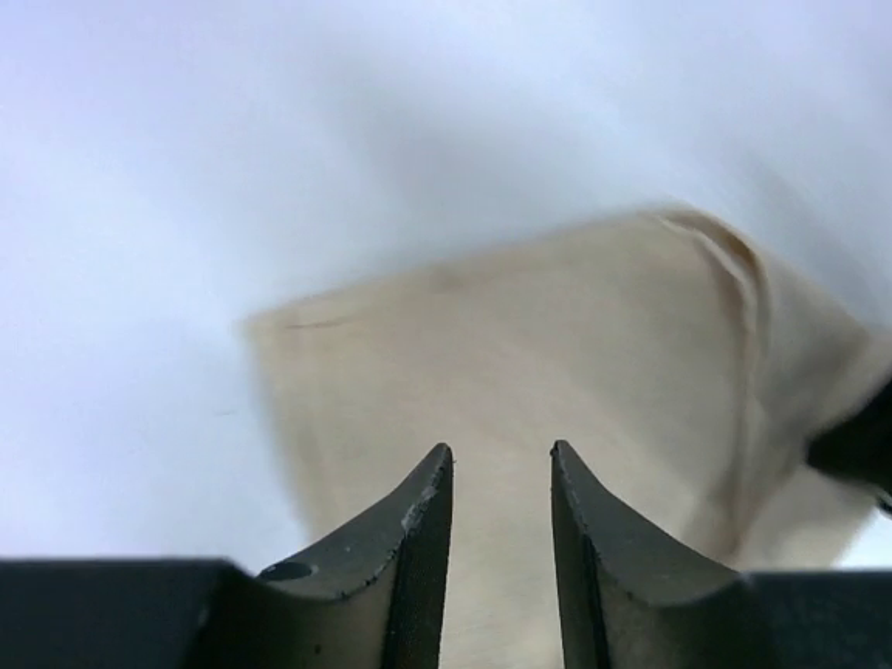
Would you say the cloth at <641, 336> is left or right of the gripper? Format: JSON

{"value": "right"}

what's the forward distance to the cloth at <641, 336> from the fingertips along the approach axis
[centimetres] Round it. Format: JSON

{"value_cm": 9}

